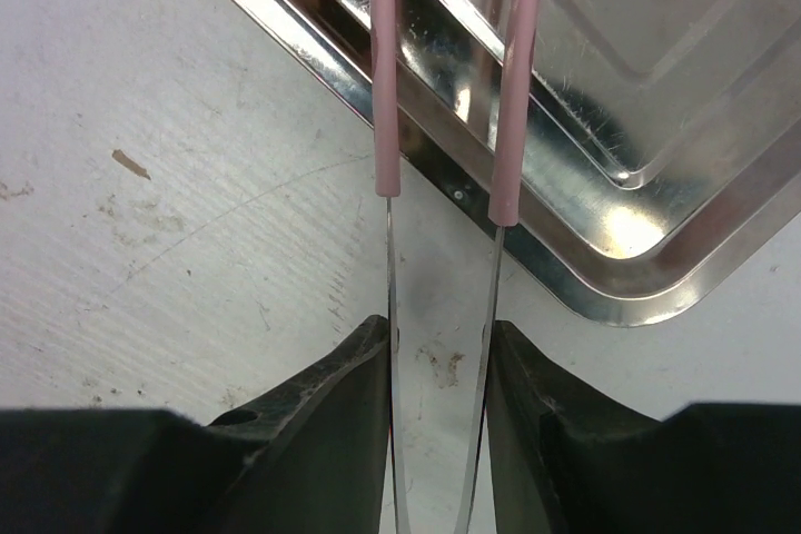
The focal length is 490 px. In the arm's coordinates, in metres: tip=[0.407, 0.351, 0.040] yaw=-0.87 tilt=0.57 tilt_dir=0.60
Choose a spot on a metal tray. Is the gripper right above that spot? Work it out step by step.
Metal tray: pixel (712, 102)
Spot straight below the gripper: (435, 298)
Gap right in the picture ≈ 0.091 m
Gap up in the picture ≈ 0.066 m
Picture right, in the arm's axes = (cos(yaw), sin(yaw)) = (cos(-0.87), sin(-0.87)) = (0.645, -0.764)
Picture up, in the arm's axes = (-sin(yaw), cos(yaw)) = (0.764, 0.645)
Move = gap right × picture right + gap up × picture up = 0.091 × (0.645, -0.764) + 0.066 × (0.764, 0.645) = (0.109, -0.027) m
New position = tip + move = (0.407, 0.351) + (0.109, -0.027) = (0.516, 0.324) m
Length of the move = √(0.109² + (-0.027)²) = 0.112 m
Lined up (within 0.02 m)? 0.112 ≥ 0.02, so no
